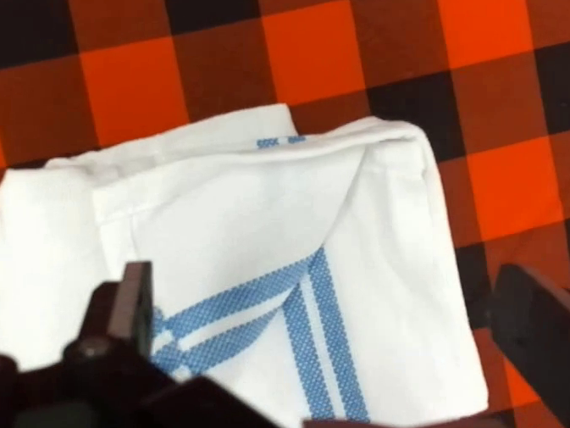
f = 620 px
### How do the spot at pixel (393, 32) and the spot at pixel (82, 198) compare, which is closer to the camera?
The spot at pixel (82, 198).

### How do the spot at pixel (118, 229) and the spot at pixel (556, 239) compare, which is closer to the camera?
The spot at pixel (118, 229).

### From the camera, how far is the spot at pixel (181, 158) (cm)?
About 25.4 centimeters.

